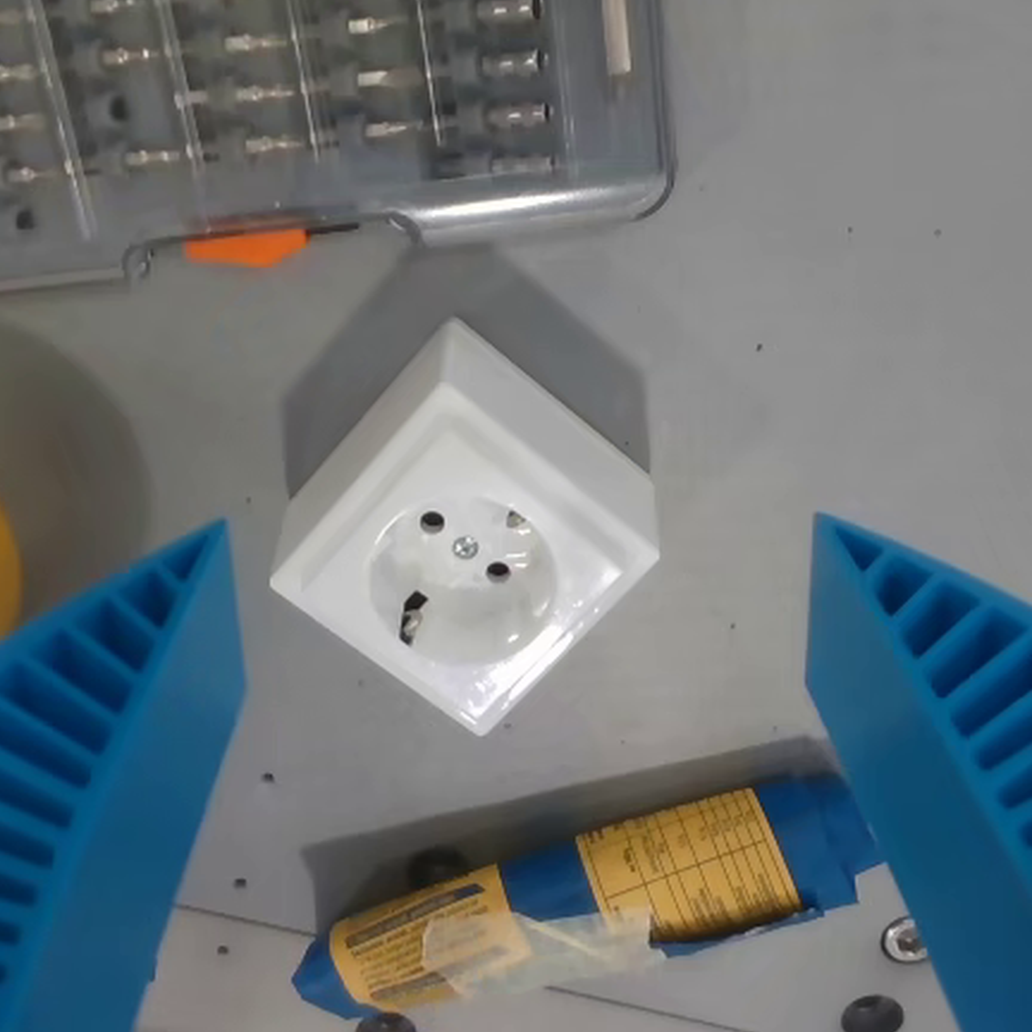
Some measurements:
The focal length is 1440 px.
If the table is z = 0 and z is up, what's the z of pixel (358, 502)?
4.6 centimeters
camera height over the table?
32.2 centimeters
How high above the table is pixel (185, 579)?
19.8 centimeters
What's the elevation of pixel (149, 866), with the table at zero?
22.3 centimeters
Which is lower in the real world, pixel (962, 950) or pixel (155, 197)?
pixel (155, 197)
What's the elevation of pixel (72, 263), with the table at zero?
1.7 centimeters
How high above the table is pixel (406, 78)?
1.7 centimeters
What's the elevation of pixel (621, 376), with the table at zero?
0.0 centimeters
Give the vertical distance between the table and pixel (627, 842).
1.9 centimeters
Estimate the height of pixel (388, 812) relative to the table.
0.0 centimeters
